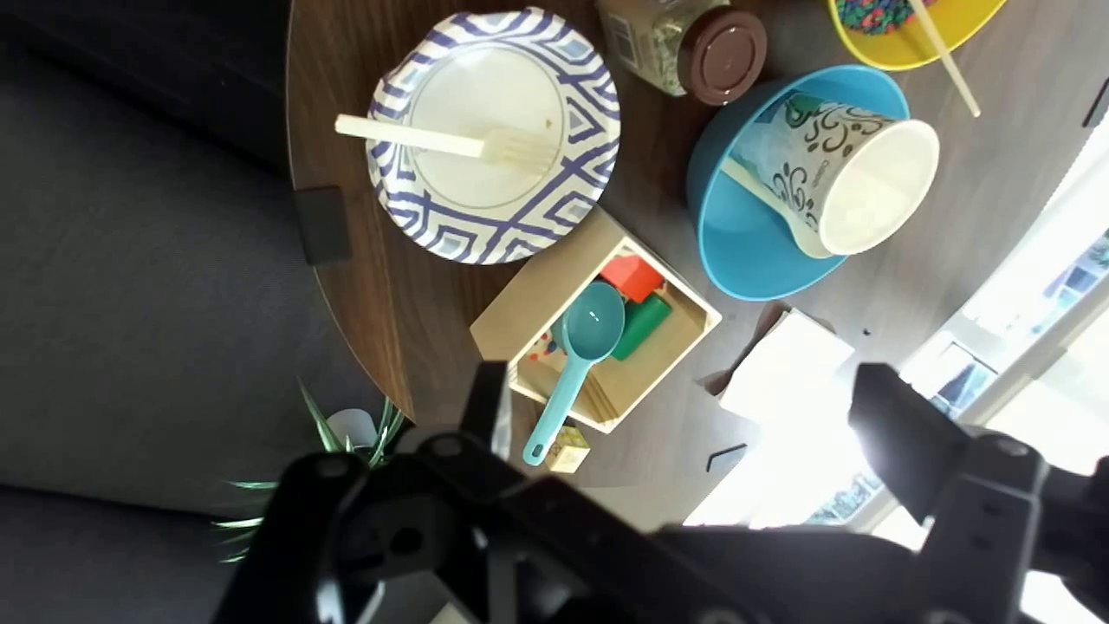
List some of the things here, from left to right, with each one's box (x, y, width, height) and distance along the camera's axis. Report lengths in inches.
- white plastic fork: [334, 114, 223, 61]; 16.0 in
- patterned paper plate: [366, 8, 253, 256]; 14.7 in
- wooden box: [470, 208, 251, 225]; 17.2 in
- teal measuring scoop: [522, 282, 103, 183]; 18.7 in
- glass spice jar: [598, 0, 169, 106]; 11.8 in
- red block: [600, 256, 64, 47]; 18.2 in
- green block: [612, 293, 59, 68]; 19.9 in
- blue bowl: [686, 65, 223, 236]; 20.3 in
- white paper napkin: [719, 309, 135, 116]; 26.5 in
- paper cup: [731, 91, 208, 164]; 14.5 in

